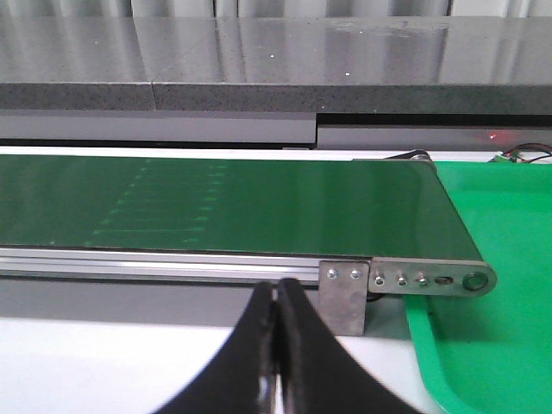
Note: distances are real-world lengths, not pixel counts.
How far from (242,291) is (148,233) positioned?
9.4 centimetres

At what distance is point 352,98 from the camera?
0.555m

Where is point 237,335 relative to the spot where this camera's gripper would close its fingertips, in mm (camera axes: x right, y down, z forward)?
(-9, -4, -32)

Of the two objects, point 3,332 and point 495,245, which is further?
point 495,245

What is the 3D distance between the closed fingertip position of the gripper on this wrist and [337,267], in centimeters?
17.6

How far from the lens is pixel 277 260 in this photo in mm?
294

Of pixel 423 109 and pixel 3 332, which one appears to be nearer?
pixel 3 332

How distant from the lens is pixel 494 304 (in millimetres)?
333

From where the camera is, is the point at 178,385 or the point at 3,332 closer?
the point at 178,385

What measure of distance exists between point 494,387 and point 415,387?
0.160 feet

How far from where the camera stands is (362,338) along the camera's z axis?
315 mm

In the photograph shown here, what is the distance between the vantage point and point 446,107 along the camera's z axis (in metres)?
0.549

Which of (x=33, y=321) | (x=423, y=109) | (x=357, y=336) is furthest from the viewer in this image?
(x=423, y=109)

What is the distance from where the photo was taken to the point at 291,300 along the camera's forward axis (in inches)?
3.91

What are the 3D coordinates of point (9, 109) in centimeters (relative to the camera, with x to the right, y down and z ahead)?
(-38.8, -12.7, 61.4)

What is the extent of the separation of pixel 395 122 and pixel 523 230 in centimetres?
23.2

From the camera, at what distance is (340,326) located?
0.313 meters

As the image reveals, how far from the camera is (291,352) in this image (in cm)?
8.1

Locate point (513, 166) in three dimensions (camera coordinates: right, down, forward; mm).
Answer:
(258, -34, 470)

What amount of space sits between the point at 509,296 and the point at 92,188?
1.196 ft

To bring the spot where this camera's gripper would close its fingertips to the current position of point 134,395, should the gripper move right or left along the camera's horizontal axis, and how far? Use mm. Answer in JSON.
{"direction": "left", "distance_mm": 96}

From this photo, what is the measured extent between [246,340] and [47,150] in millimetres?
634

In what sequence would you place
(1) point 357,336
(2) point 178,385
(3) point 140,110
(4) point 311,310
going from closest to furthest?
(4) point 311,310, (2) point 178,385, (1) point 357,336, (3) point 140,110

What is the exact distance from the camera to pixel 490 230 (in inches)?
16.53

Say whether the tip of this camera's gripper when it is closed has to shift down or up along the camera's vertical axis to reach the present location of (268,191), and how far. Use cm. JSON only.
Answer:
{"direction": "up", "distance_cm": 3.7}

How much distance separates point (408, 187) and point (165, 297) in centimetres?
22.9

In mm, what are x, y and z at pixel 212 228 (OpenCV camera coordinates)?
(-51, 24, 323)
